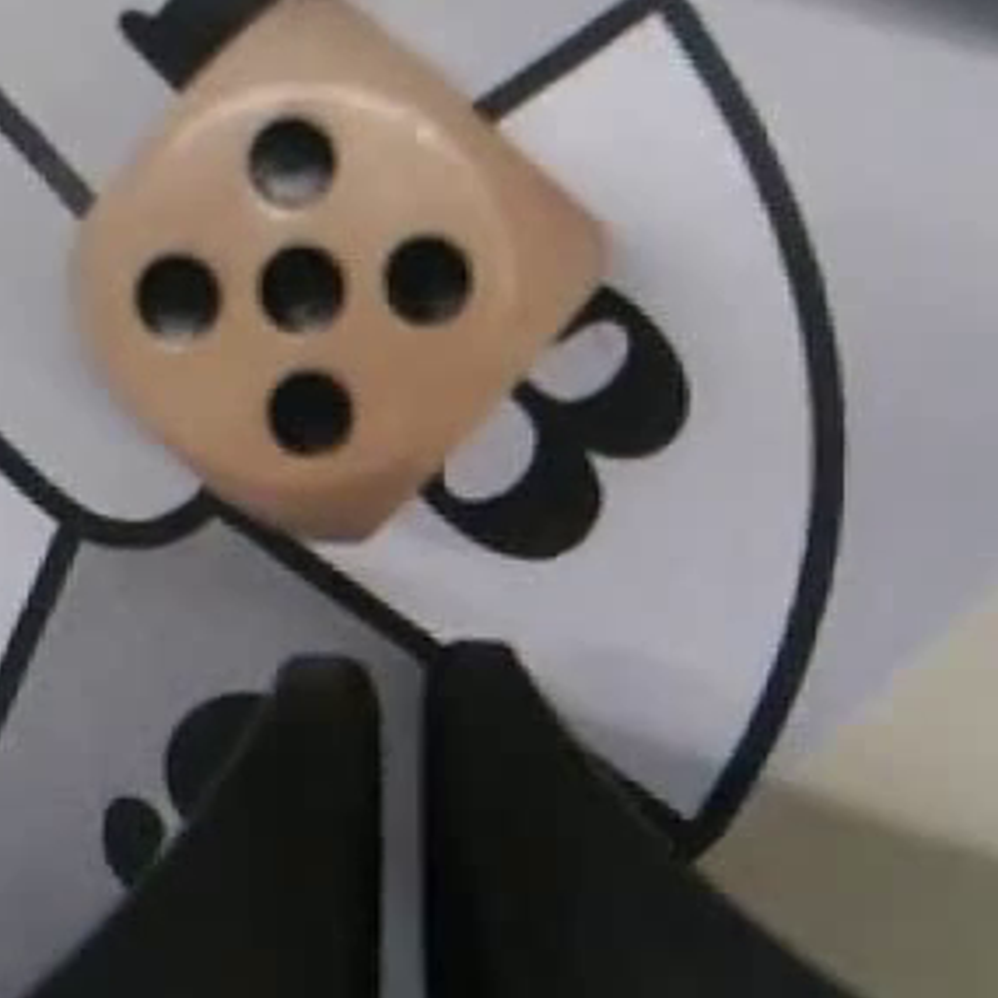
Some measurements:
Confirm or deny: the die is wider than 0.06 meters. Reply YES or NO. NO.
